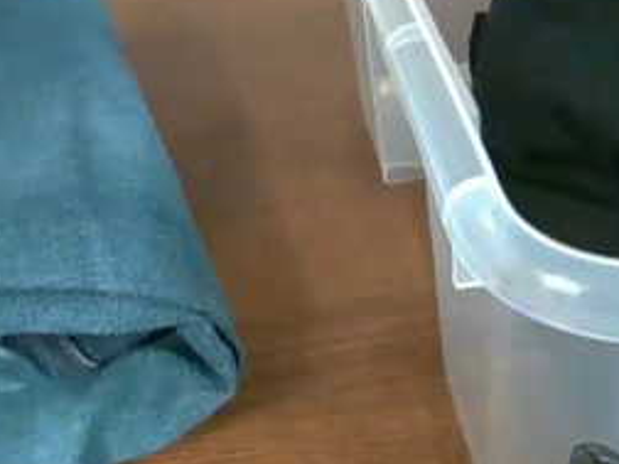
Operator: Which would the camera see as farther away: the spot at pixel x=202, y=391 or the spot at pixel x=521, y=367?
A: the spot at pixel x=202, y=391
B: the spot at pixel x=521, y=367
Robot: A
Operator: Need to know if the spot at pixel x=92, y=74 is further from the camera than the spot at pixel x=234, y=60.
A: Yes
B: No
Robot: B
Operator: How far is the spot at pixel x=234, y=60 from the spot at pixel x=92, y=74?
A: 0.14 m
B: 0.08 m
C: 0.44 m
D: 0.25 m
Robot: A
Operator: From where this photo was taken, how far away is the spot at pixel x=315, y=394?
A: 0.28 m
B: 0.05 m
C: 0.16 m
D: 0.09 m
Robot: A
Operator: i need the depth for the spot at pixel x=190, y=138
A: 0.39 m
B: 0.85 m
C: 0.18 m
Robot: A
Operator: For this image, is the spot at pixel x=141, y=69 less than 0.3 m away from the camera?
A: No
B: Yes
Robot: A
